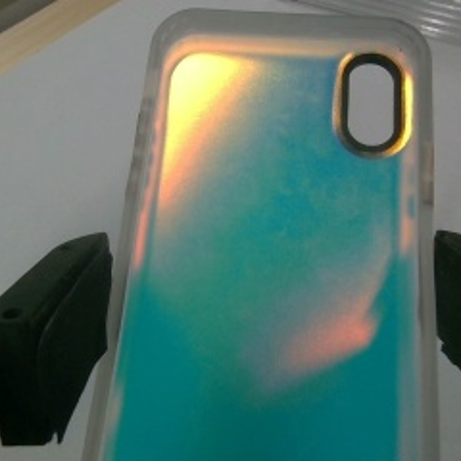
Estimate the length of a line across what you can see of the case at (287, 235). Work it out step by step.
Physical size ≈ 6.7 cm
Edge pixels: (121, 235), (433, 235)
Apparent size = 433 - 121 = 312 px
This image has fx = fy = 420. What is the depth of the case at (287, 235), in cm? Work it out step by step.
Distance from the camera = focal length × physical size / apparent size = 420 × 6.7 / 312 = 9.0 cm
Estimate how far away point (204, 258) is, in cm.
8.9
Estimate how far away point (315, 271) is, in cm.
8.7
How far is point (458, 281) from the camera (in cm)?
7.8
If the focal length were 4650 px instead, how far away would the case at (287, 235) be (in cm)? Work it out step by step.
Distance from the camera = focal length × physical size / apparent size = 4650 × 6.7 / 312 = 99.9 cm
